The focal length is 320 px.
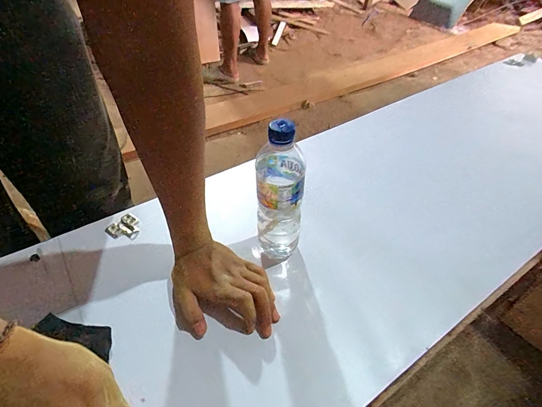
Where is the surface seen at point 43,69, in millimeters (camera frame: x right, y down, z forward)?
(-346, -204, 481)

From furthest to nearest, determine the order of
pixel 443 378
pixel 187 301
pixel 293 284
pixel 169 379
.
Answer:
pixel 443 378 → pixel 293 284 → pixel 187 301 → pixel 169 379

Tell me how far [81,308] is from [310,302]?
0.322m

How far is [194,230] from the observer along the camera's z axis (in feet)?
1.392

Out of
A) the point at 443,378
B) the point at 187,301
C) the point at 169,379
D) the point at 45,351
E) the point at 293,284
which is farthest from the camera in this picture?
the point at 443,378

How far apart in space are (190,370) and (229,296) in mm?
100

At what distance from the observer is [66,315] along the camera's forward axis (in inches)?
16.92

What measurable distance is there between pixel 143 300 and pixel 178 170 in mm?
206

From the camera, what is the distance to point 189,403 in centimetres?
37.1

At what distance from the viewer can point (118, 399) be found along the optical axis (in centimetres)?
32.4

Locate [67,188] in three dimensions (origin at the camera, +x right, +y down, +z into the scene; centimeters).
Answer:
(-36.3, -2.6, 56.4)

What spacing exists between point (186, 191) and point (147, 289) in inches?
6.90

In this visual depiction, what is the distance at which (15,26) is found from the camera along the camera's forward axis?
444mm

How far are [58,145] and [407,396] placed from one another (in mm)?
952

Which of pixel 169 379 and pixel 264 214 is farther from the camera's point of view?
pixel 264 214

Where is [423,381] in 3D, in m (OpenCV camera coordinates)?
(0.385, 0.452, 0.832)

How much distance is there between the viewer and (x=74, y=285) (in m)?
0.477

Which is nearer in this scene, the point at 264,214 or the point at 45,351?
the point at 45,351

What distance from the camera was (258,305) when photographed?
16.62 inches

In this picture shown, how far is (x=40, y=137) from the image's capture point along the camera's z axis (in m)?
0.519

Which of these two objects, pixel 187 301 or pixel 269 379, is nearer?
pixel 269 379

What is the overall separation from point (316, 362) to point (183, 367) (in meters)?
0.168

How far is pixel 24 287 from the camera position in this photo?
0.470 meters
